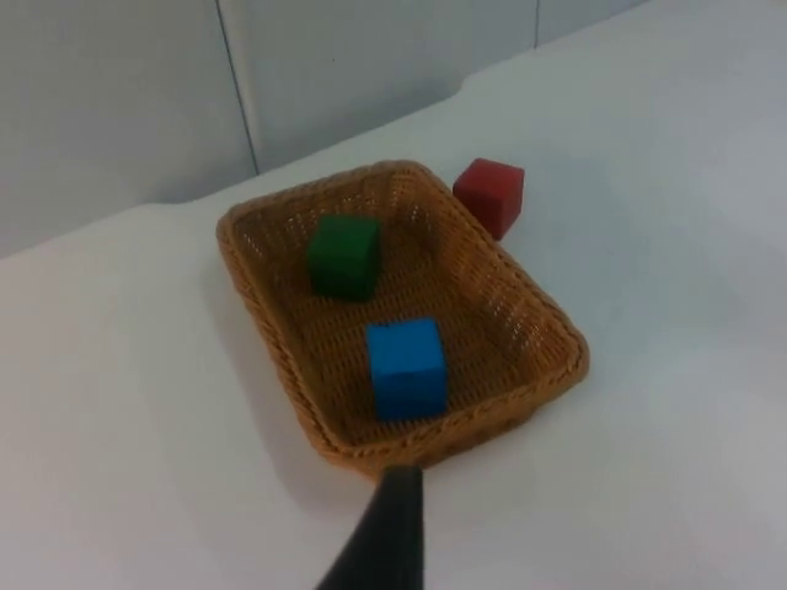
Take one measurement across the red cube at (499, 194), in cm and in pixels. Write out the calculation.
Real span ≈ 6.4 cm
Edge pixels: (470, 165), (518, 214)
Apparent span = √((518 - 470)² + (214 - 165)²) = 69 px
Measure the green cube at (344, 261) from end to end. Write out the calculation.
Real span ≈ 6.9 cm
Edge pixels: (344, 215), (344, 299)
Apparent span = 299 - 215 = 84 px
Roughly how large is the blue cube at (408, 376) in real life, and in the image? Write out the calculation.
Real span ≈ 6.9 cm
Edge pixels: (402, 322), (414, 418)
Apparent span = √((414 - 402)² + (418 - 322)²) = 97 px
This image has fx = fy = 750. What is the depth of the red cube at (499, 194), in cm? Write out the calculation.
Depth = focal length · real span / apparent span = 750 · 6.4 / 69 = 69.6 cm
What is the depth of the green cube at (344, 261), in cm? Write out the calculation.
Depth = focal length · real span / apparent span = 750 · 6.9 / 84 = 61.6 cm
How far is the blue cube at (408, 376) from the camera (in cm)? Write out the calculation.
Depth = focal length · real span / apparent span = 750 · 6.9 / 97 = 53.4 cm
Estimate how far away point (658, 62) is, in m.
0.930
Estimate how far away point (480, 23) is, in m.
0.898
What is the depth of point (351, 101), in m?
0.849
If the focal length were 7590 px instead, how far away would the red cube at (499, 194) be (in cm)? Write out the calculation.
Depth = focal length · real span / apparent span = 7590 · 6.4 / 69 = 704.0 cm
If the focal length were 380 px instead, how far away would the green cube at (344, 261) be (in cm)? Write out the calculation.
Depth = focal length · real span / apparent span = 380 · 6.9 / 84 = 31.2 cm
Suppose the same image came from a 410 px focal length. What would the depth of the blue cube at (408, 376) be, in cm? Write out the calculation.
Depth = focal length · real span / apparent span = 410 · 6.9 / 97 = 29.2 cm
